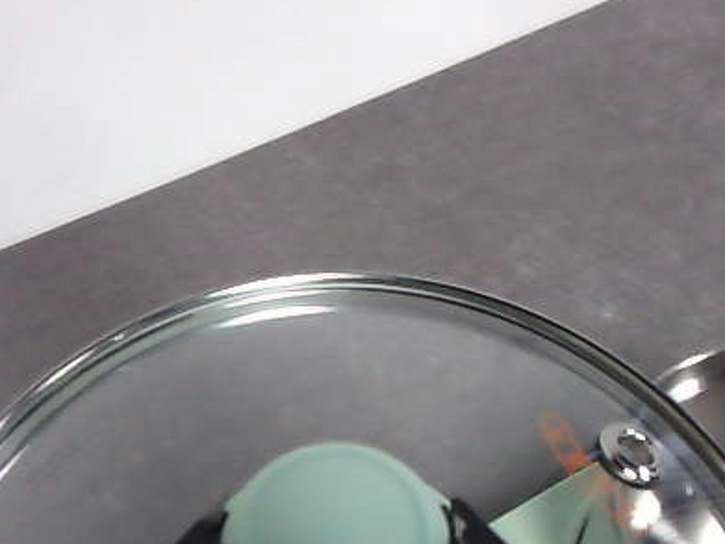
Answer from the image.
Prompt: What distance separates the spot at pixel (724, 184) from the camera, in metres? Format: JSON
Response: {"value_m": 0.627}

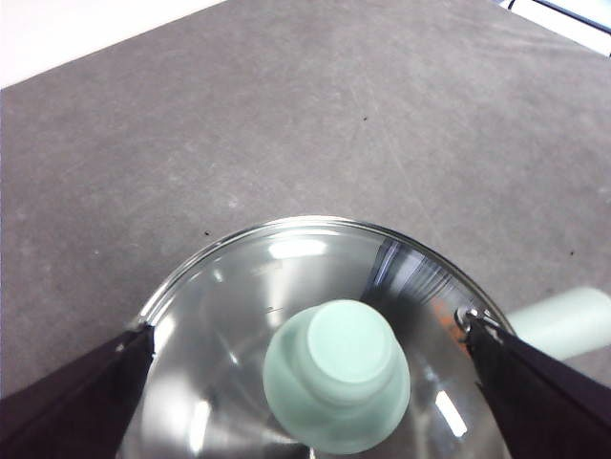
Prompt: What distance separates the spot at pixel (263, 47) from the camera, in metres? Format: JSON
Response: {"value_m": 0.538}

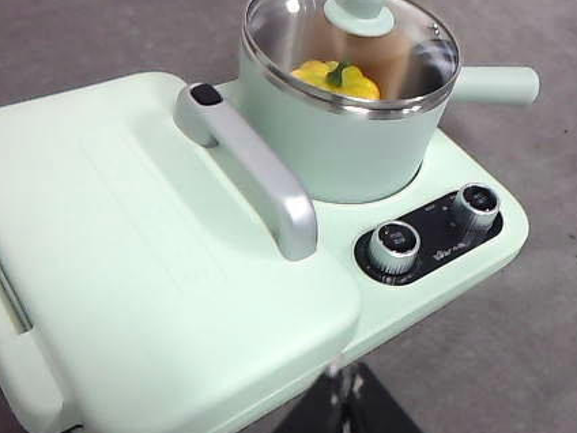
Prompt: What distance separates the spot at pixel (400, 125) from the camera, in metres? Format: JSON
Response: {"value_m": 0.404}

